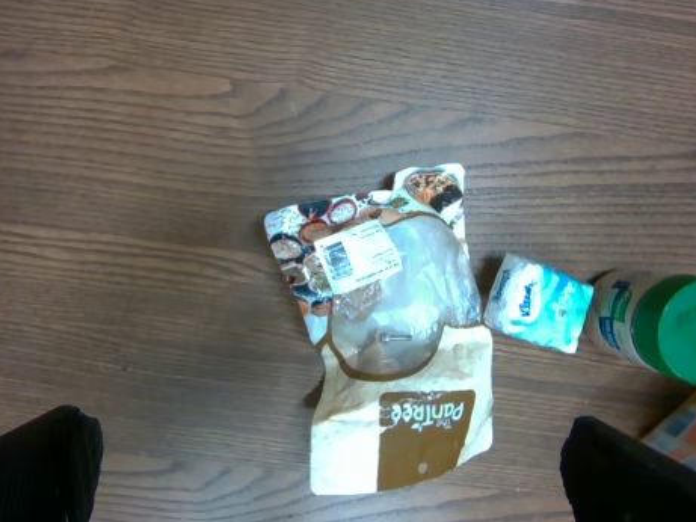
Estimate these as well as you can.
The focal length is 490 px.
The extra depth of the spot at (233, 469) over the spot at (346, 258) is 5 cm.
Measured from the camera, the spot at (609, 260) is 38 cm away.
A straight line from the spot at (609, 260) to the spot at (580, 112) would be 11 cm long.
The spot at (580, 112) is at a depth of 38 cm.
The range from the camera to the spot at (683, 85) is 38 cm.
